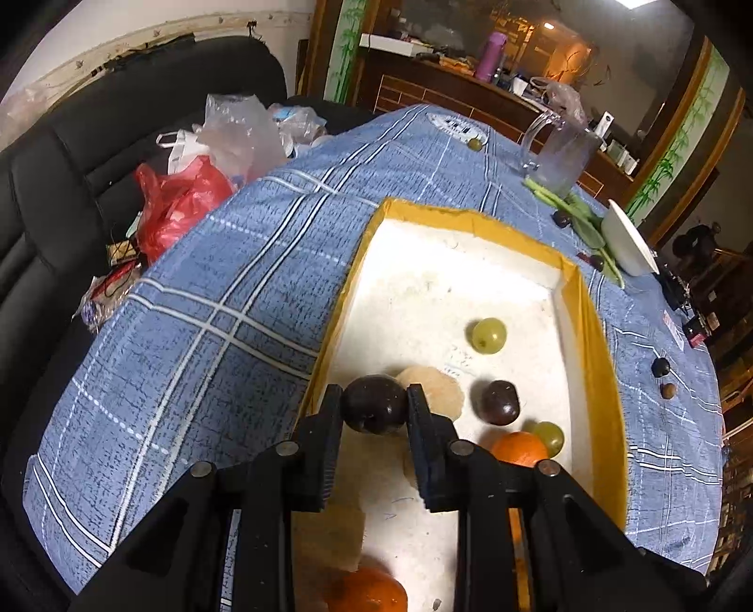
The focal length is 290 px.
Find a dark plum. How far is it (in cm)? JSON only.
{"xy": [374, 404], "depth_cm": 10.3}
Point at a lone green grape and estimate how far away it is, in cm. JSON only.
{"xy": [475, 144], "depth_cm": 40.6}
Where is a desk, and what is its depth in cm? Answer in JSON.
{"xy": [197, 301], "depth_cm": 15.0}
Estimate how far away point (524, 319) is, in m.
0.218
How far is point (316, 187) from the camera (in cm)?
23.2
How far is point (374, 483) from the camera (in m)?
0.131
